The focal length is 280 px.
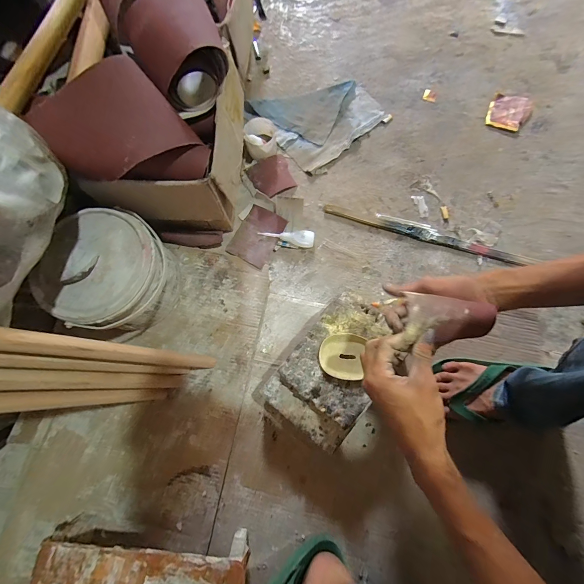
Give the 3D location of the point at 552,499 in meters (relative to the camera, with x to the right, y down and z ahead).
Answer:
(0.422, 0.336, 0.456)

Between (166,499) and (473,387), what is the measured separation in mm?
535

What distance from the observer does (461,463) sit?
1.547 ft

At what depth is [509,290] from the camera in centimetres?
34.6

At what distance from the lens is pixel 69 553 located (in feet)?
1.20

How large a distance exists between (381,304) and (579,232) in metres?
0.43

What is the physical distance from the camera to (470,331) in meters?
0.33

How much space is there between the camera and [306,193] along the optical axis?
594mm

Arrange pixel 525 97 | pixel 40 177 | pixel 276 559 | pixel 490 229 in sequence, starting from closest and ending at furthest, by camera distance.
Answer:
1. pixel 40 177
2. pixel 276 559
3. pixel 490 229
4. pixel 525 97

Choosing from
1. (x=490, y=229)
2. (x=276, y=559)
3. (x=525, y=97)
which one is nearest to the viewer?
(x=276, y=559)

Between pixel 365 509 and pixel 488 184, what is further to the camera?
pixel 488 184

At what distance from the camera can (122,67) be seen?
34.6 cm

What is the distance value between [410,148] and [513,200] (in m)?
0.23

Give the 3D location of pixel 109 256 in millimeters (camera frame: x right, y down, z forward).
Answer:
(-270, -52, 415)

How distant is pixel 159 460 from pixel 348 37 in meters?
1.00

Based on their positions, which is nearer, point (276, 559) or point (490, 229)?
point (276, 559)

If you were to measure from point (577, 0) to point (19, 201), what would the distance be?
49.26 inches

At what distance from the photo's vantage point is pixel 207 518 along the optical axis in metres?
0.46

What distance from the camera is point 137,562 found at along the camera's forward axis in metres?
0.36

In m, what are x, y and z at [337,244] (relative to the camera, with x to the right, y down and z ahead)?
(0.092, -0.095, 0.566)

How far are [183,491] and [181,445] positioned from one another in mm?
71

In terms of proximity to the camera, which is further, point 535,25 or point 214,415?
point 535,25

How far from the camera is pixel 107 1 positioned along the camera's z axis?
0.40 m
